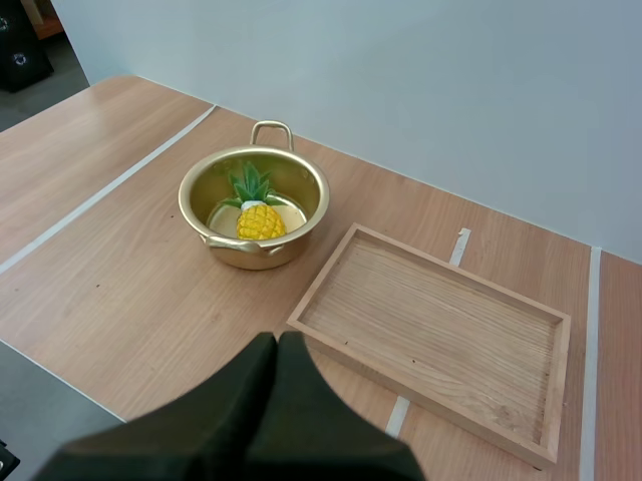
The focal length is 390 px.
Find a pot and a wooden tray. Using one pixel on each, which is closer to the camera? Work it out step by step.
Pot: at (299, 182), depth ≈ 48.6 cm
Wooden tray: at (471, 350), depth ≈ 39.6 cm
Depths: 39.6 < 48.6
Closer: wooden tray
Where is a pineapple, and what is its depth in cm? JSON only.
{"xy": [259, 222], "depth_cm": 42.5}
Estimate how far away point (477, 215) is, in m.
0.54
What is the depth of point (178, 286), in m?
0.43
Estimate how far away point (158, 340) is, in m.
0.39
